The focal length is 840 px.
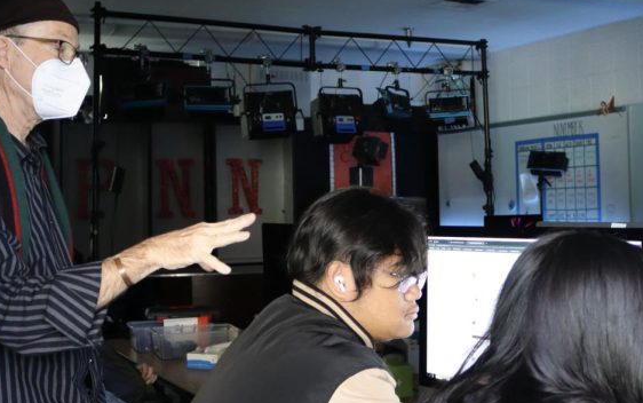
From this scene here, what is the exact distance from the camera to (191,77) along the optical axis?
9.33 metres

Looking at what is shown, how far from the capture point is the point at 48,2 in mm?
1693

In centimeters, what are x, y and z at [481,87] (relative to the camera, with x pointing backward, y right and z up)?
(-971, 184, 131)

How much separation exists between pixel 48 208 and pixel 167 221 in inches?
295

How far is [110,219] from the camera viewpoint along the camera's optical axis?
353 inches

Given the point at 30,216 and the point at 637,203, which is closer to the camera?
the point at 30,216

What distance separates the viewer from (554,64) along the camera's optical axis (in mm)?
8621

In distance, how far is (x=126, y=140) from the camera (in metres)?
9.10

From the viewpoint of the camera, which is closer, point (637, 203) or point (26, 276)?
point (26, 276)

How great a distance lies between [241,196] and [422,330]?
24.0 ft

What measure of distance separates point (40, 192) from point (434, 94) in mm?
8774

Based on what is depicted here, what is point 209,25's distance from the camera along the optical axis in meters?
7.75

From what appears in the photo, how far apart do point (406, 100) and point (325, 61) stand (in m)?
1.54

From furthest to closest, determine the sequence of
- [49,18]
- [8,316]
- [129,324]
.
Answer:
[129,324]
[49,18]
[8,316]

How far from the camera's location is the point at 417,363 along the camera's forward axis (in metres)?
2.52

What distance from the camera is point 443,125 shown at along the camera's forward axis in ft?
28.5

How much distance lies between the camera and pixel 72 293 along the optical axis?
141 centimetres

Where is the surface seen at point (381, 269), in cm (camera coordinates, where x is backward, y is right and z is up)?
(-151, 11, -12)

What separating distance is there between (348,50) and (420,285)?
26.2 feet

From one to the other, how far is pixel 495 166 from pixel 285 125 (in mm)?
2667

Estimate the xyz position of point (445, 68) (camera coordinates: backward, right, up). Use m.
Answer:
(-8.48, 1.25, 1.34)

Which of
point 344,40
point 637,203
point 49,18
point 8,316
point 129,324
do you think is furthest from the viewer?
point 344,40

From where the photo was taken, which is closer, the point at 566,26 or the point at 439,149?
the point at 566,26
